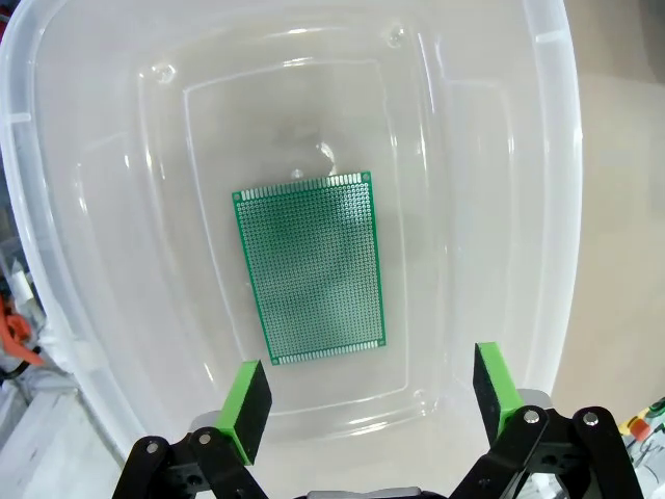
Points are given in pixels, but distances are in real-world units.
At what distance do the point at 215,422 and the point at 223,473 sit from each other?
2.4 centimetres

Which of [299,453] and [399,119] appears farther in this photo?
[299,453]

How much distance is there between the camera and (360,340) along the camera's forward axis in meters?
0.255

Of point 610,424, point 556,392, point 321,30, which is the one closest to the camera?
point 610,424

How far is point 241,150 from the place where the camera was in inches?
7.99

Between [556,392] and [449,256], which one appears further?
[556,392]

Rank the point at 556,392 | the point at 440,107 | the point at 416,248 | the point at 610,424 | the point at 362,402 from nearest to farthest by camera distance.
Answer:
the point at 610,424 → the point at 440,107 → the point at 416,248 → the point at 362,402 → the point at 556,392

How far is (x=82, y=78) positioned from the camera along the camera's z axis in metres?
0.136

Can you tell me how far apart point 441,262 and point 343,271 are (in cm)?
6.5

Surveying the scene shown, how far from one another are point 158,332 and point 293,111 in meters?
0.167

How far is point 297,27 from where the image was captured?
0.182 meters

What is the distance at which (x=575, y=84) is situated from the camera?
109 millimetres

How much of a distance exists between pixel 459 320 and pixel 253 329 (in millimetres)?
145

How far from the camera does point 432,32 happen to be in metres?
0.189

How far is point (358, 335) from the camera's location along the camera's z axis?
0.253 m

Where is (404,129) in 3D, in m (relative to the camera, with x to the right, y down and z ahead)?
(0.042, -0.073, 0.210)

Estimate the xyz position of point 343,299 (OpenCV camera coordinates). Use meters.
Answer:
(0.007, 0.029, 0.242)

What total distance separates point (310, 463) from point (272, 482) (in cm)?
4.6

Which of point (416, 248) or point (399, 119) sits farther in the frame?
point (416, 248)

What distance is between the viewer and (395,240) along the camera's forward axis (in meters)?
0.233

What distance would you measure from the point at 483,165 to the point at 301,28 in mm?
124

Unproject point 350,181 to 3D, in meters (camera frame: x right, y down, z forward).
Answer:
(0.011, -0.043, 0.216)

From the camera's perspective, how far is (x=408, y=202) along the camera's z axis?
22.6 centimetres
